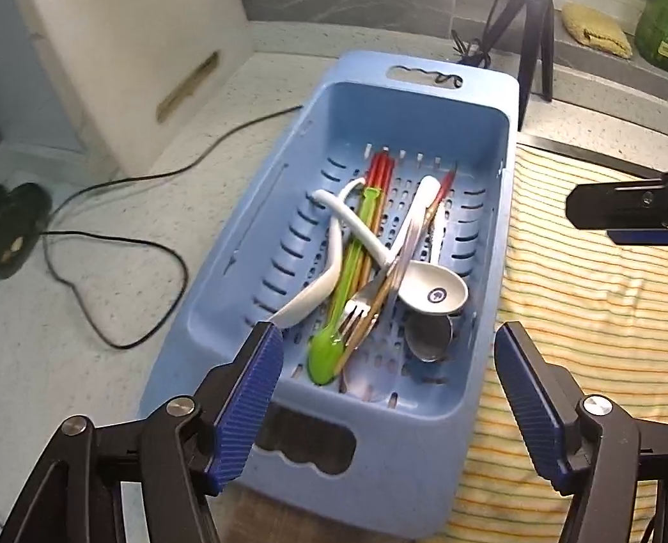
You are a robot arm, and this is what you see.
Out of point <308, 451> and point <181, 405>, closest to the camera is point <181, 405>.
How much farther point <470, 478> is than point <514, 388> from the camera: 118 mm.
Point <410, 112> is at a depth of 333 mm.
